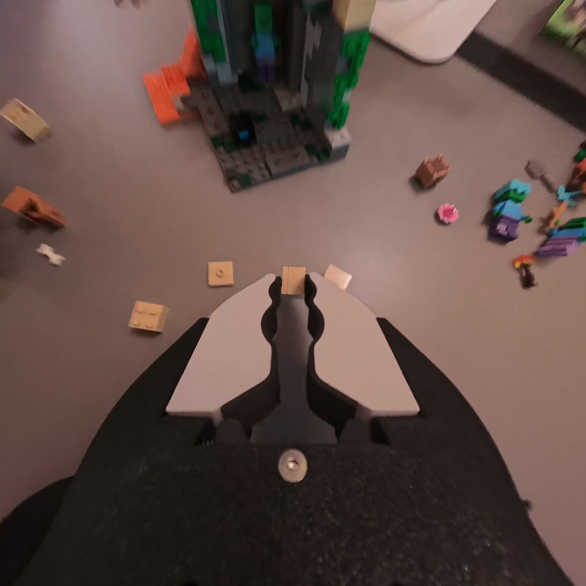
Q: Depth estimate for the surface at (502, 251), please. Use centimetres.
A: 18.7 cm
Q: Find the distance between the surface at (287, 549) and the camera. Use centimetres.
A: 4.0 cm
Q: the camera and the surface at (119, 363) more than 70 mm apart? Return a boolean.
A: True
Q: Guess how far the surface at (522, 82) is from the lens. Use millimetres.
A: 236 mm
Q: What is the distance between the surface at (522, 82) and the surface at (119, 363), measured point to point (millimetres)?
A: 418 mm
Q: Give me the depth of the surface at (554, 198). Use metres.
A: 0.203 m
